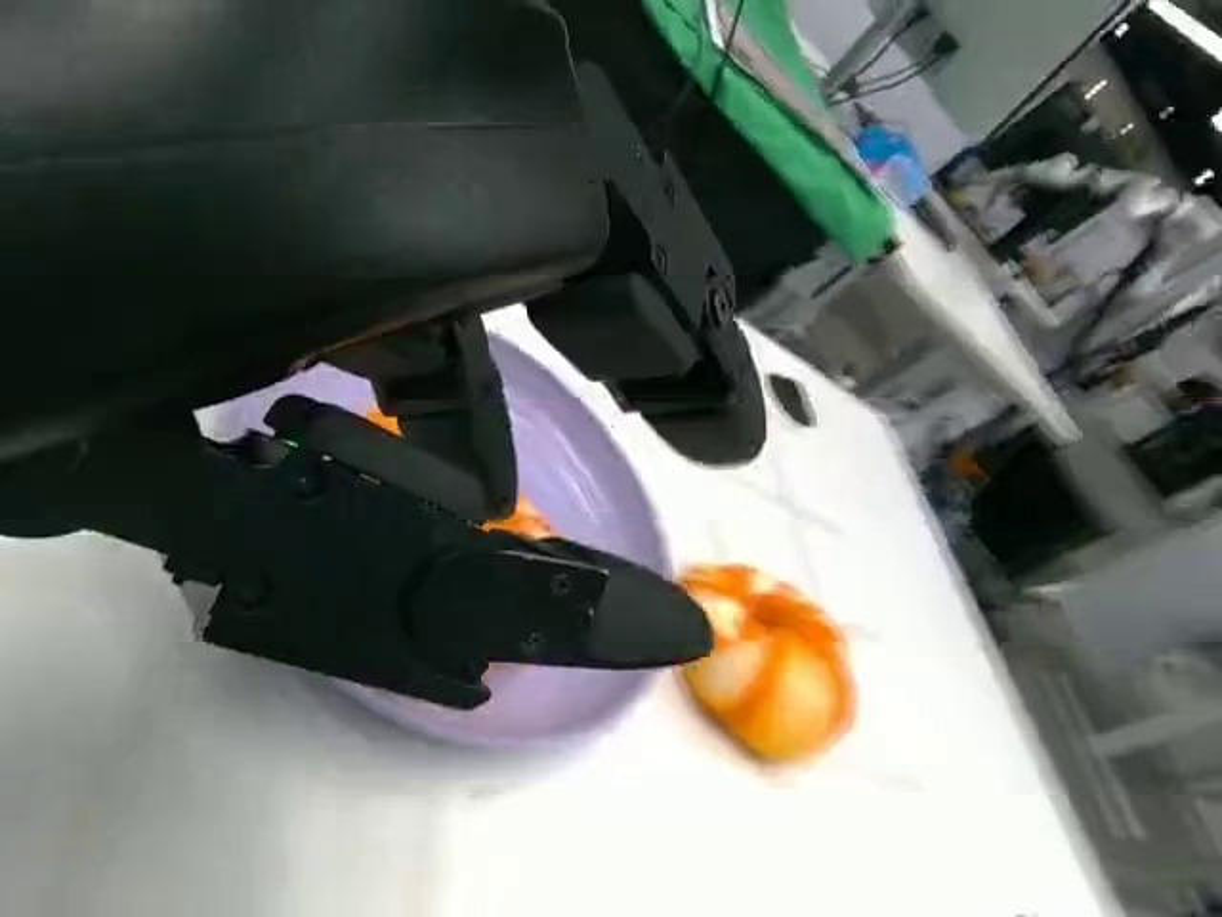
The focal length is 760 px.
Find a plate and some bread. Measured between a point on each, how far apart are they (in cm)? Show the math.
Plate: at (583, 501), depth ≈ 36.9 cm
Bread: at (776, 665), depth ≈ 34.1 cm
Offset in the image plane ≈ 11.5 cm
Depth offset = 36.9 − 34.1 = 2.8 cm
Distance = √(offset in the image plane² + depth offset²) = √(11.5² + 2.8²) = 11.8 cm
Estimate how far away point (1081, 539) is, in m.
2.564
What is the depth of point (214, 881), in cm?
19.2
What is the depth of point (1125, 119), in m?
4.286
